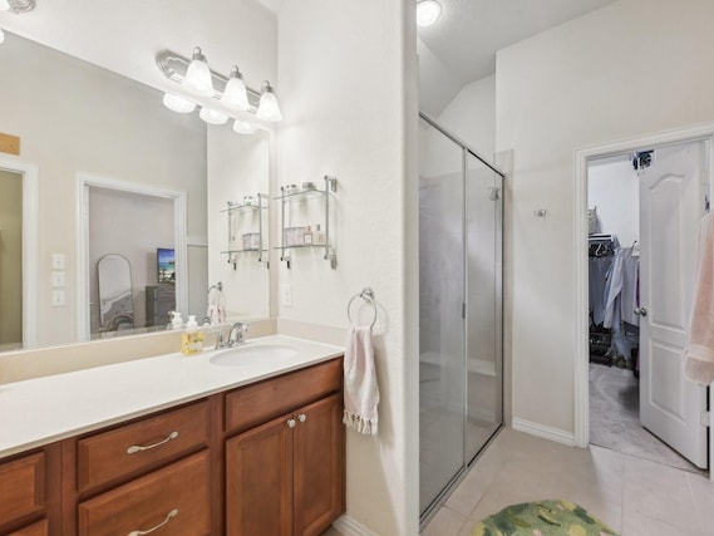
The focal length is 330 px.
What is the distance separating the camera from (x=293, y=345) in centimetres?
177

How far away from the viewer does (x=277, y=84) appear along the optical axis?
2054 mm

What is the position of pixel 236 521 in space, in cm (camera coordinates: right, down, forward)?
(-43, 92, 121)

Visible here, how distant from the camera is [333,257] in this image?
1.72 m

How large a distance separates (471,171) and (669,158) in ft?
4.85

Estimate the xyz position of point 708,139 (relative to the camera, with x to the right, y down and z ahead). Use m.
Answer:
(2.11, -0.77, 1.98)

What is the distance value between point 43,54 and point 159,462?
1589 millimetres

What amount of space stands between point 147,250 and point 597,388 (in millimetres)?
4327

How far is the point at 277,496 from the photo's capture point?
1.34 m

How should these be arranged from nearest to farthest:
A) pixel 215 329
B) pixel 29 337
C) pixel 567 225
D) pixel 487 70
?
pixel 29 337
pixel 215 329
pixel 567 225
pixel 487 70

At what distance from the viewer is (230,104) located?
177cm

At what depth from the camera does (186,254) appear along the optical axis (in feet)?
5.69

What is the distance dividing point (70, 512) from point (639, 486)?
276cm

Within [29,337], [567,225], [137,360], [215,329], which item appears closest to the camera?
[29,337]

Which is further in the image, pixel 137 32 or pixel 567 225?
pixel 567 225

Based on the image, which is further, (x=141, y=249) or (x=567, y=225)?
(x=567, y=225)

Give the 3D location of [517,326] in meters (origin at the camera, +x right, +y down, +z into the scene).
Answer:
(1.29, 0.47, 2.67)

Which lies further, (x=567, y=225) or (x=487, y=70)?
(x=487, y=70)

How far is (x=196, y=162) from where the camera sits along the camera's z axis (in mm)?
1775

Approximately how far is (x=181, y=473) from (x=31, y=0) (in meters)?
1.81

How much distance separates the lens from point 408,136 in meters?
1.49

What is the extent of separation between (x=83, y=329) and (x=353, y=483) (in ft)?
4.56

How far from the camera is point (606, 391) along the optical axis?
349 centimetres
